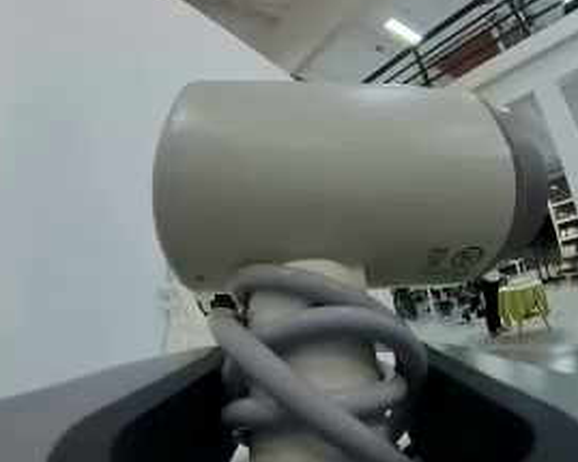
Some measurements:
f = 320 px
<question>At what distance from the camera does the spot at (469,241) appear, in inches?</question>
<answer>Looks like 3.7 inches.</answer>
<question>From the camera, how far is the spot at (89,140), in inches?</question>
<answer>It's 42.1 inches away.</answer>
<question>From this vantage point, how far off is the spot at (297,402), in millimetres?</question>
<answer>I'd say 76 millimetres.</answer>
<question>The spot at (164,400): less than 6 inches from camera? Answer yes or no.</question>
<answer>yes</answer>
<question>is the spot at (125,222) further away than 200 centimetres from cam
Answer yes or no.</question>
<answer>no</answer>
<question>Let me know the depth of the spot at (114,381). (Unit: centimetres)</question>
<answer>7.4 centimetres or so.</answer>
